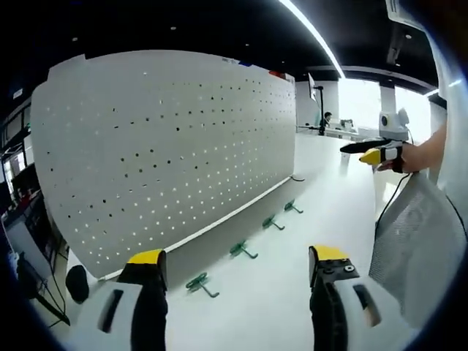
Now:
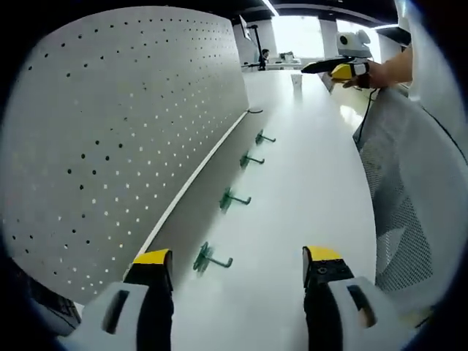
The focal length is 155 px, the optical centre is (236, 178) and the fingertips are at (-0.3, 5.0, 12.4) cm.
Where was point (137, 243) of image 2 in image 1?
[152, 248]
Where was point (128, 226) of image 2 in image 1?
[152, 233]
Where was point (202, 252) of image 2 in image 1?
[198, 278]
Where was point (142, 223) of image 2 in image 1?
[165, 237]
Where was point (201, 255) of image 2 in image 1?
[196, 280]
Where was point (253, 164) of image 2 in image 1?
[273, 228]
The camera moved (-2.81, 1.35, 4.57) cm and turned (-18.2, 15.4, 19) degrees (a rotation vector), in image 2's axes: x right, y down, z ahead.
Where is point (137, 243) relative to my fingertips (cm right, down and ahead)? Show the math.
In image 1: (152, 248)
Lens distortion: too large to triangulate
Estimated depth ~ 19.8 cm
Right of the camera ~ -16.1 cm
Down from the camera ~ 10.5 cm
Offset = (right, down, depth) - fingertips = (-16.1, 10.5, 19.8) - (-0.3, 5.0, 12.4) = (-15.8, 5.5, 7.4) cm
Between the fingers? no
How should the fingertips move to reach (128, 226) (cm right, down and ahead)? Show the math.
In image 1: (152, 233)
Lens distortion: too large to triangulate
Estimated depth ~ 18.3 cm
Right of the camera ~ -16.2 cm
Down from the camera ~ 7.2 cm
Offset = (right, down, depth) - fingertips = (-16.2, 7.2, 18.3) - (-0.3, 5.0, 12.4) = (-15.9, 2.2, 5.9) cm
Between the fingers? no
